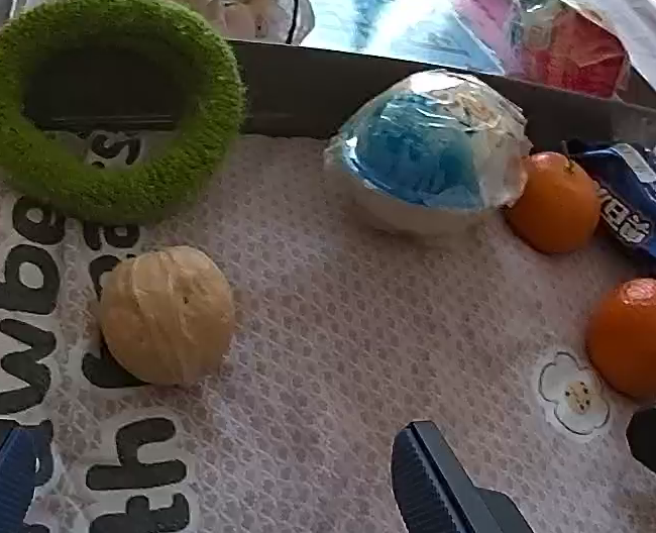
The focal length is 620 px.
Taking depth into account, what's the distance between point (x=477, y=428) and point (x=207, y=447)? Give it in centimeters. ~7.4 centimeters.
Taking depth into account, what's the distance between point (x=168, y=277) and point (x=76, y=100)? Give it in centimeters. ~8.4 centimeters.
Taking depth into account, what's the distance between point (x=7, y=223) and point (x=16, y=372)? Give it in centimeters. ~4.5 centimeters.
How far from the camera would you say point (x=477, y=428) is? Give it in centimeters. ~16.5 centimeters.
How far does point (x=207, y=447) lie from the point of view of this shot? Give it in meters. ~0.140 meters.
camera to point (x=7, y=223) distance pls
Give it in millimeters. ~154 millimeters.
